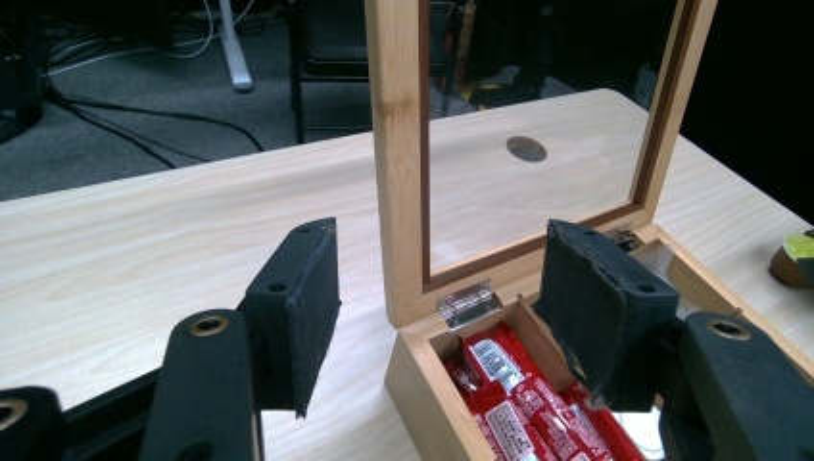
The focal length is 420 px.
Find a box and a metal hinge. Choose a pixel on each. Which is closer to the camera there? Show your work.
Box: at (603, 146), depth: about 27.4 cm
Metal hinge: at (467, 304), depth: about 24.7 cm
Compare the depths: 24.7 < 27.4
Answer: metal hinge
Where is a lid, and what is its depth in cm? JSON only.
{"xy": [492, 169], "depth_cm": 23.0}
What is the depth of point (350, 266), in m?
0.346
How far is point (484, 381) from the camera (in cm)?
22.9
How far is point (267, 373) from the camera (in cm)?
7.4
